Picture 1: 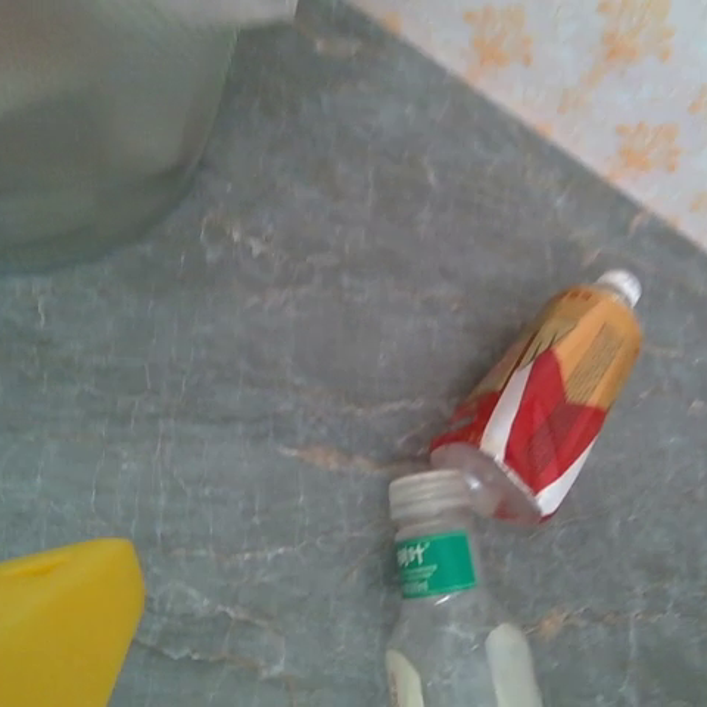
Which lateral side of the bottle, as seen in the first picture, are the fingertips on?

left

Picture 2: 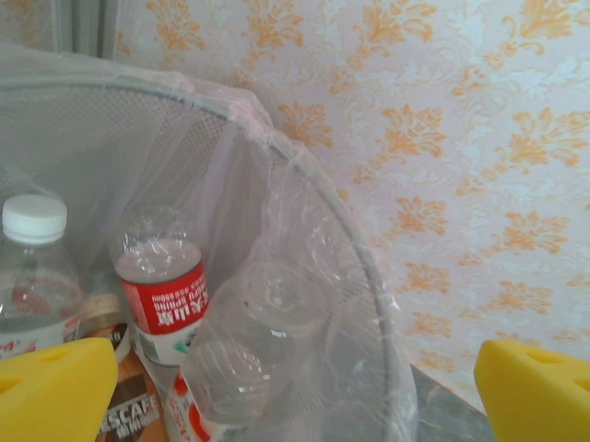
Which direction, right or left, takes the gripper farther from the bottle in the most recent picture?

right

